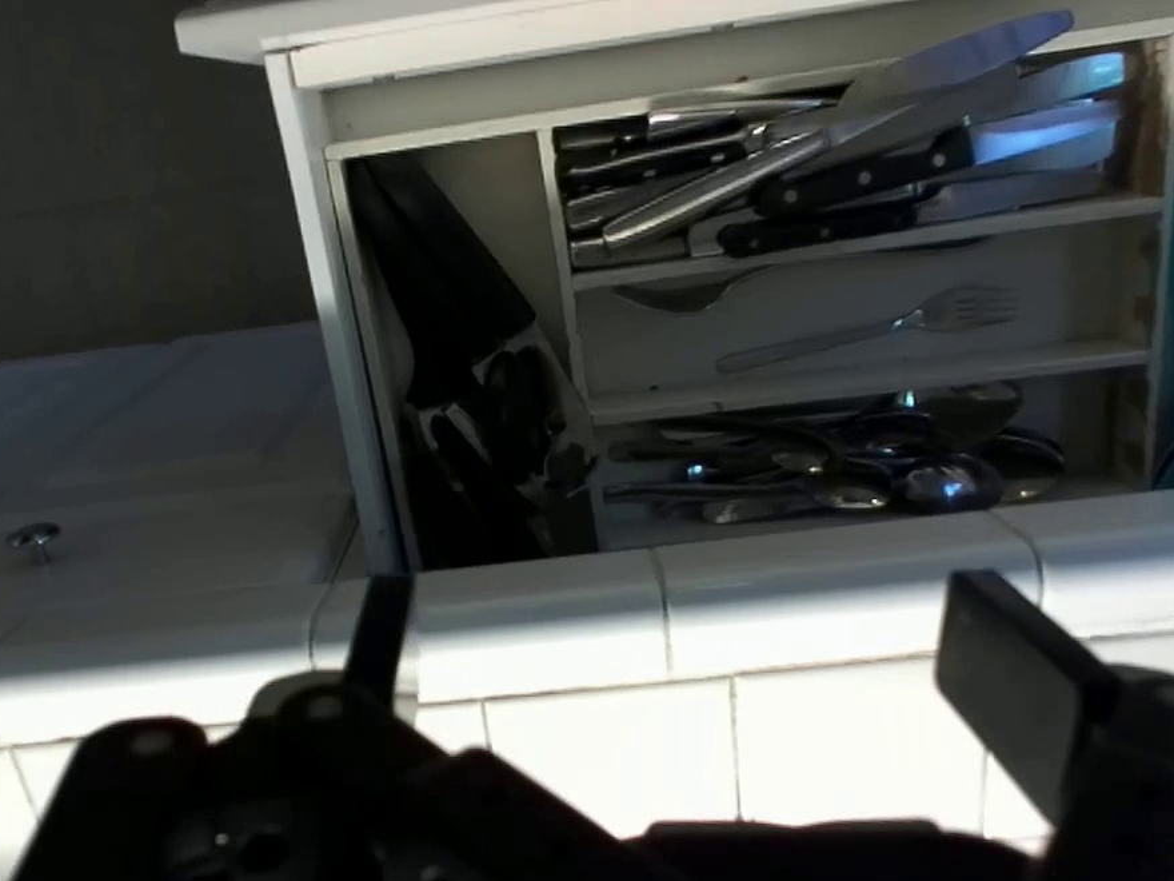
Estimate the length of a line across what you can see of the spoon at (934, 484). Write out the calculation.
Real span ≈ 5.6 cm
Opposite edges: (898, 487), (1001, 479)
Span in pixels = √((1001 − 898)² + (487 − 479)²) = 103 px
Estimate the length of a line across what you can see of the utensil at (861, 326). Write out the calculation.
Real span ≈ 13.7 cm
Opposite edges: (767, 344), (1016, 298)
Span in pixels = √((1016 − 767)² + (344 − 298)²) = 253 px
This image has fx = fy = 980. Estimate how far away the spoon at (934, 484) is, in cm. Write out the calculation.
Distance = focal length × real span / span in pixels = 980 × 5.6 / 103 = 53.3 cm
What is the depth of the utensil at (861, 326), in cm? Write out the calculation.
Distance = focal length × real span / span in pixels = 980 × 13.7 / 253 = 53.1 cm
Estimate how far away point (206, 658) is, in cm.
44.4
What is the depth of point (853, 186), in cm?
50.4
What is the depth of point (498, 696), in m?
0.440
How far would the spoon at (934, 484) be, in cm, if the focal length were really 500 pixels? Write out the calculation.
Distance = focal length × real span / span in pixels = 500 × 5.6 / 103 = 27.2 cm
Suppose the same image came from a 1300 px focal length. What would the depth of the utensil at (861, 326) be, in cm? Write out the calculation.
Distance = focal length × real span / span in pixels = 1300 × 13.7 / 253 = 70.4 cm
